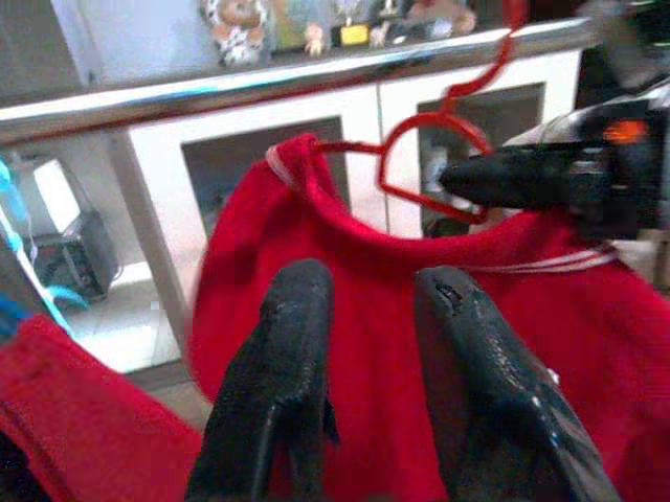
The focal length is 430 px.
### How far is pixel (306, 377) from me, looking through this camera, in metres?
0.061 metres.

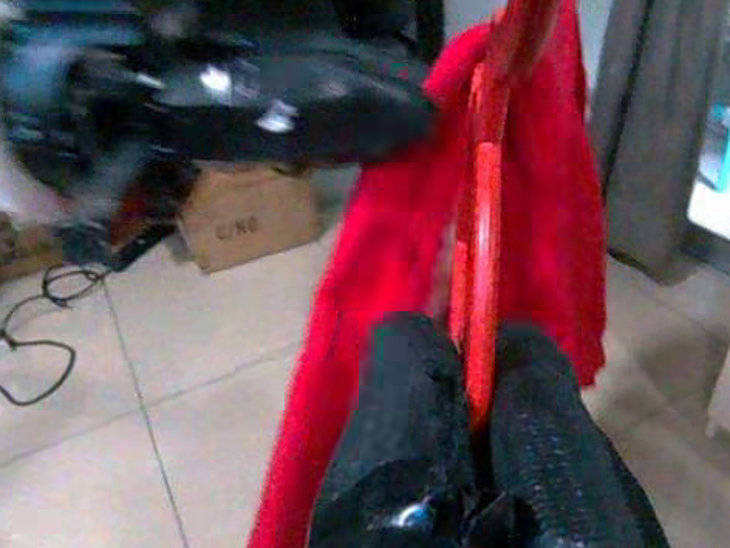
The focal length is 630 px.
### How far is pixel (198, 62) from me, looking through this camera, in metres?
0.169 metres.

